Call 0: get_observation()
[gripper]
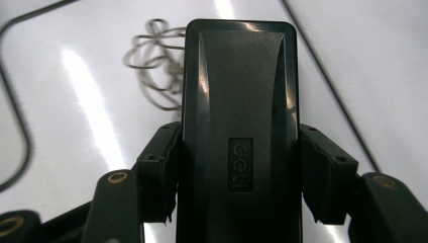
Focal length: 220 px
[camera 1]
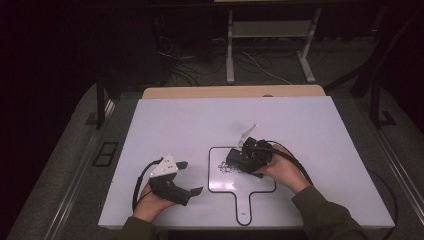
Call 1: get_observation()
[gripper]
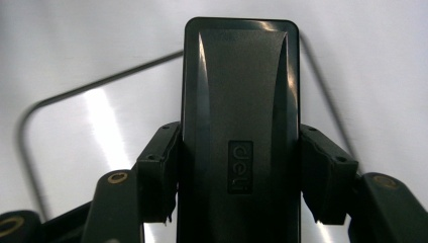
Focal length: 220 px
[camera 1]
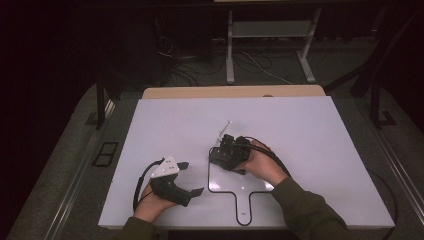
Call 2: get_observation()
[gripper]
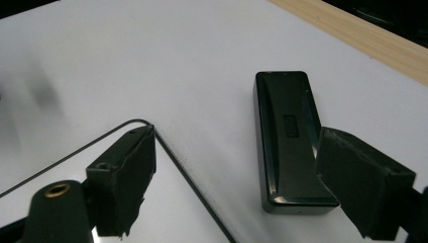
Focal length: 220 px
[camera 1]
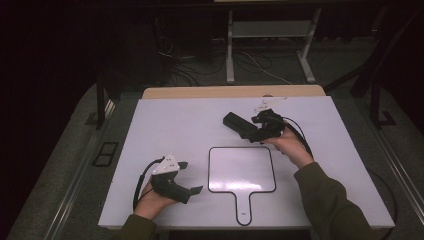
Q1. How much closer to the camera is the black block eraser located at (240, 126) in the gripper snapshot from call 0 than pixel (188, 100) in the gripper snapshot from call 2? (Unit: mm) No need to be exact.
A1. 156 mm

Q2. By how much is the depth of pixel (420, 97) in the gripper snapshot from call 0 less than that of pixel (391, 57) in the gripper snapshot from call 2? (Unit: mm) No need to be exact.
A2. 120 mm

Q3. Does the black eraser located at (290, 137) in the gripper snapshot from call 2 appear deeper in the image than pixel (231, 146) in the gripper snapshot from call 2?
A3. no

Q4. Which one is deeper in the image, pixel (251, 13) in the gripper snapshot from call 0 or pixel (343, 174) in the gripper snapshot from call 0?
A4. pixel (251, 13) in the gripper snapshot from call 0

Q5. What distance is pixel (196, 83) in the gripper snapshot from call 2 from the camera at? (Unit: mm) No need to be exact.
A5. about 247 mm

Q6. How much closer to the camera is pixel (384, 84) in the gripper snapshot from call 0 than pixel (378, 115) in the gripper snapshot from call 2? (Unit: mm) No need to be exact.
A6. 78 mm

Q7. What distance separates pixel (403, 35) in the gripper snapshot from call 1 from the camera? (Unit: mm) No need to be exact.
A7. about 133 mm

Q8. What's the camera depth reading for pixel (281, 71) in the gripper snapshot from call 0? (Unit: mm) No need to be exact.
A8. about 81 mm

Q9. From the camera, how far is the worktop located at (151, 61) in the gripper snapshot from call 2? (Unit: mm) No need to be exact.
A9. about 274 mm

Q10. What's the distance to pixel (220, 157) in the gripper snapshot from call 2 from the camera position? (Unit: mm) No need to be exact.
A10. about 195 mm

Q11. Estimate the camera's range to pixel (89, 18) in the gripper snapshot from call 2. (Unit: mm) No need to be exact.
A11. about 342 mm

